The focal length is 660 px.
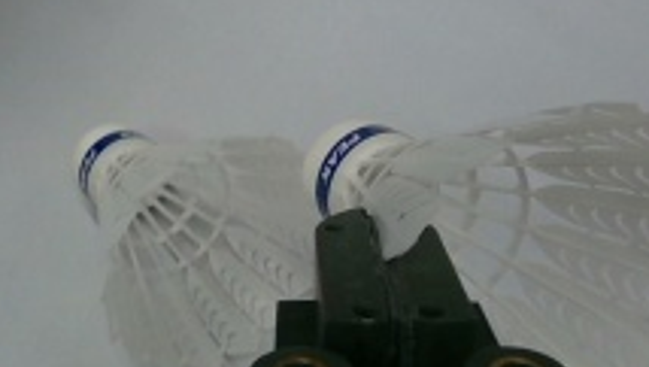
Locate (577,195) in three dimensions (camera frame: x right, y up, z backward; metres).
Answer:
(0.052, -0.003, -0.136)

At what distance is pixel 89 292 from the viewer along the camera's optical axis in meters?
0.19

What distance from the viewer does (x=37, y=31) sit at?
0.855 feet

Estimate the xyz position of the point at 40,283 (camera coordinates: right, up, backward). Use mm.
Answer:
(-87, -31, -198)

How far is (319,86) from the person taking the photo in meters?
0.22

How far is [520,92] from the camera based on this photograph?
8.19 inches

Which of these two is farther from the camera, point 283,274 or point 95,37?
point 95,37

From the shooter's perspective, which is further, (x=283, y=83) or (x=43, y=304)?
(x=283, y=83)

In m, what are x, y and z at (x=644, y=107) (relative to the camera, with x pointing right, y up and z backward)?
(0.095, 0.022, -0.198)

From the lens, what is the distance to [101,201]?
186mm

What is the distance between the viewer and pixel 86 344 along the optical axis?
185 millimetres

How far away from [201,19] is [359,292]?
0.614 ft

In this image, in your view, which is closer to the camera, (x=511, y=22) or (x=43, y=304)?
(x=43, y=304)

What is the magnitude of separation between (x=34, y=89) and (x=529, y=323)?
7.66 inches

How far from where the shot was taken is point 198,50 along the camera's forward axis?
241 mm

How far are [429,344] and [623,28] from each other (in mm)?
174

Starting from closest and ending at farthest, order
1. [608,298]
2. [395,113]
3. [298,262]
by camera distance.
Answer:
[608,298] < [298,262] < [395,113]

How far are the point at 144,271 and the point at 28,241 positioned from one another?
0.166 feet

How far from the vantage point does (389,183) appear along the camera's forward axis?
130 millimetres

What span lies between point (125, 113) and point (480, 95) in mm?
120

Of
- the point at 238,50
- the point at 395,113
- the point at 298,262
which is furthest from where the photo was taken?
the point at 238,50

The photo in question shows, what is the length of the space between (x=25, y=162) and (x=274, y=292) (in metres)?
0.11

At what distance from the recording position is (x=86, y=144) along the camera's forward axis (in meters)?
0.20
